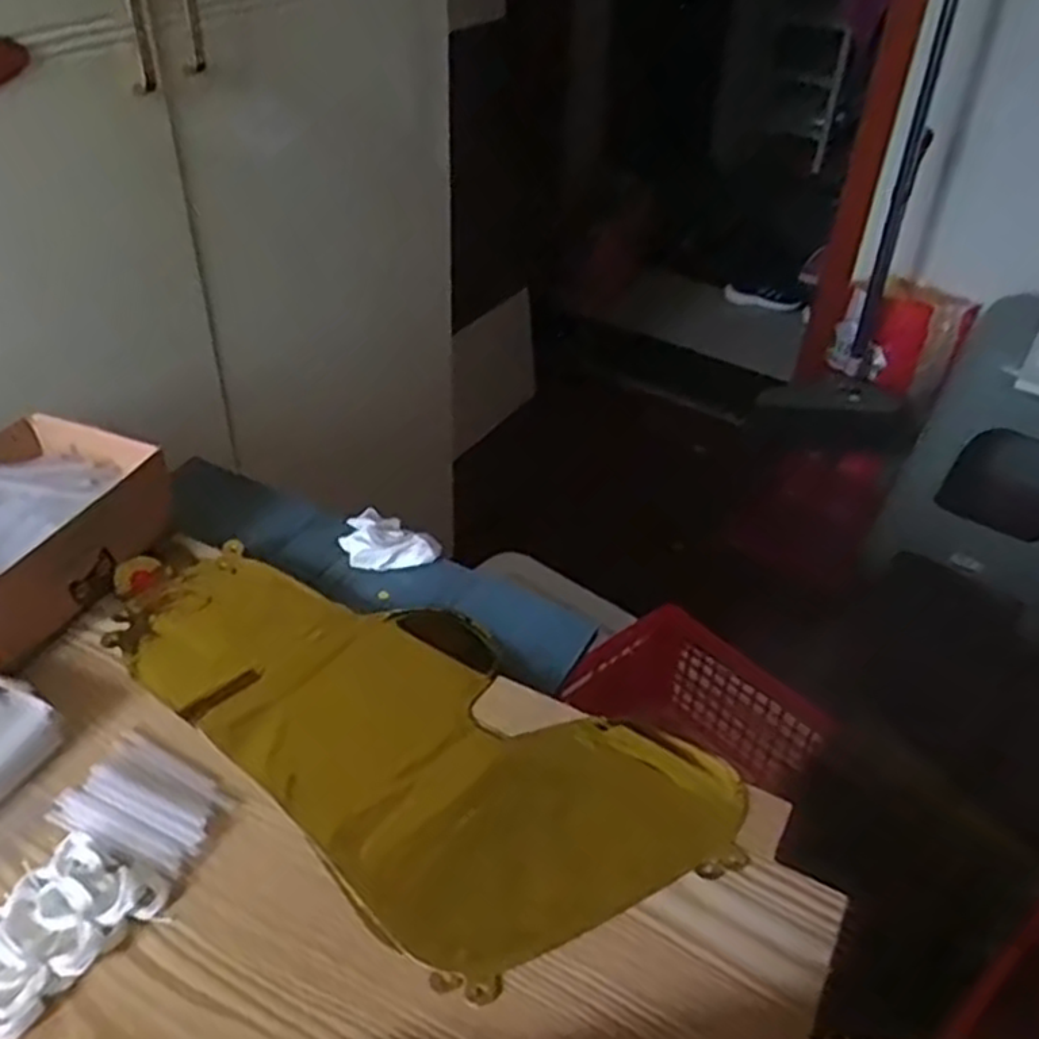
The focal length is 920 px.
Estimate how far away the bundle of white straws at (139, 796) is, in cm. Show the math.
Endpoints: (66, 789), (190, 860)
Real size ≈ 8.1 cm
Size in the image = sqrt((190 - 66)^2 + (860 - 789)^2) = 143 px
Depth = focal length * real size / size in the image = 920 * 8.1 / 143 = 52.1 cm
